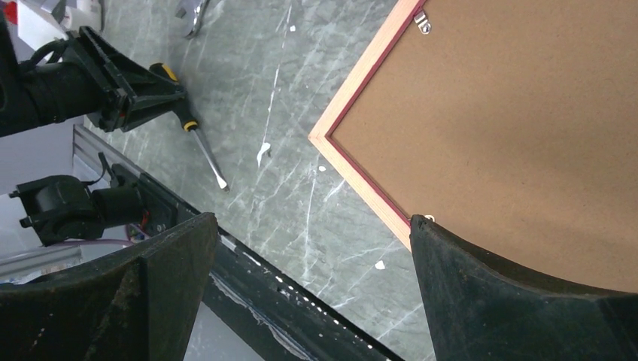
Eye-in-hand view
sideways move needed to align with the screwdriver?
Left by 17.4 cm.
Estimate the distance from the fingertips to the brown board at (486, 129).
15.1 cm.
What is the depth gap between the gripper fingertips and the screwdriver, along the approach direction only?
25.1 cm.
